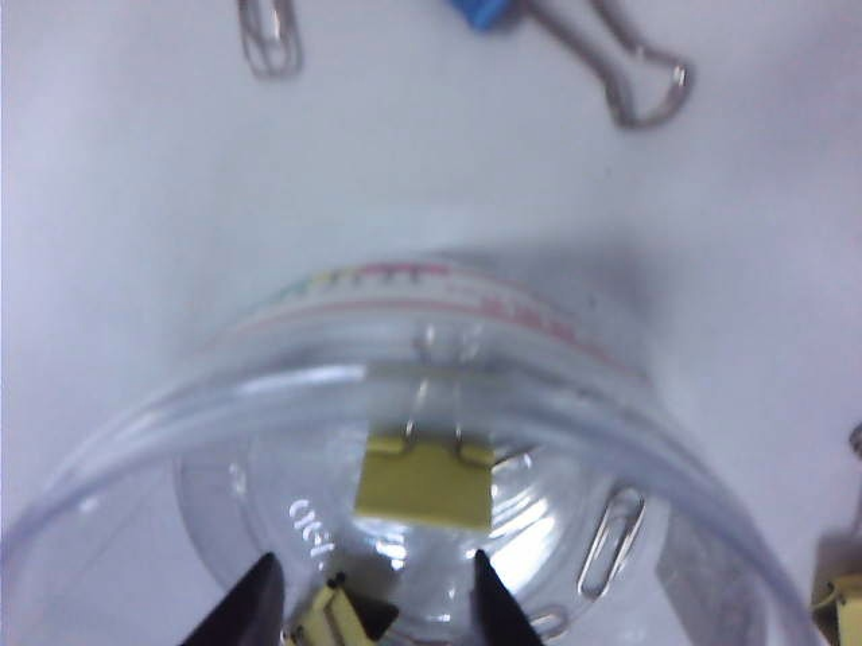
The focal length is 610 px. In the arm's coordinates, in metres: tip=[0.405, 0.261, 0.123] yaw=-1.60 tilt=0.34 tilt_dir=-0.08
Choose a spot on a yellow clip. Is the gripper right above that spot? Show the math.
Yellow clip: pixel (433, 483)
Going straight down, the gripper lands at: (389, 505)
Offset right in the image ≈ 0.008 m
Offset up in the image ≈ 0.003 m
Image right, in the arm's axes = (cos(yaw), sin(yaw)) = (cos(-1.60), sin(-1.60)) = (-0.029, -1.000)
Image up, in the arm's axes = (-sin(yaw), cos(yaw)) = (1.000, -0.029)
Move = offset right * image right + offset up * image up = 0.008 * (-0.029, -1.000) + 0.003 * (1.000, -0.029) = (0.003, -0.008) m
Goal = tip + move = (0.405, 0.261) + (0.003, -0.008) = (0.408, 0.253) m
Length of the move = sqrt(0.003^2 + (-0.008)^2) = 0.009 m
Lined up (within 0.02 m)? 0.009 < 0.02, so yes
